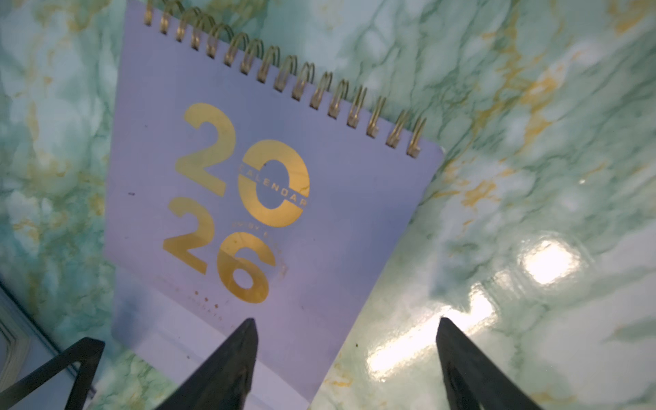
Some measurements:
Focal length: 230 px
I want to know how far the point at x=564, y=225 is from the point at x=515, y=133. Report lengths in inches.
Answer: 1.5 in
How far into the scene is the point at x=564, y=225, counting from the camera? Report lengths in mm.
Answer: 90 mm
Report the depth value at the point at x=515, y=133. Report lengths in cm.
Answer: 8.9 cm
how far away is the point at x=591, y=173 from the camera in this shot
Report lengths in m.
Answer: 0.085 m
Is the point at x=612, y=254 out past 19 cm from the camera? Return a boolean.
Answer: false
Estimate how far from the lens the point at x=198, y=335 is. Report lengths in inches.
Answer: 6.0 in
